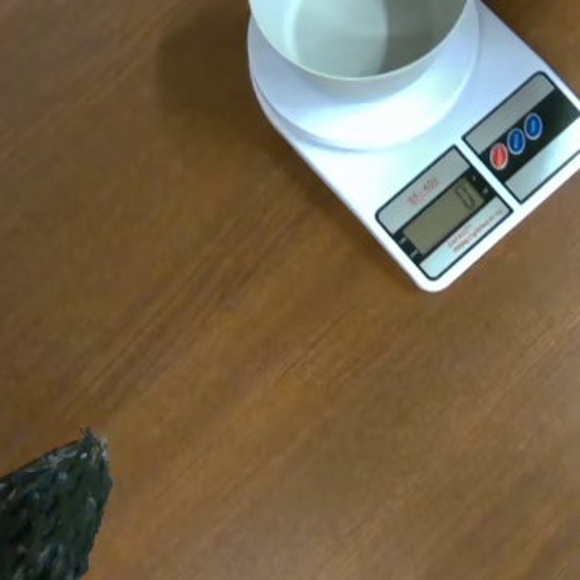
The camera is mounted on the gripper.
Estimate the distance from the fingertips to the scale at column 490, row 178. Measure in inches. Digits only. 10.4
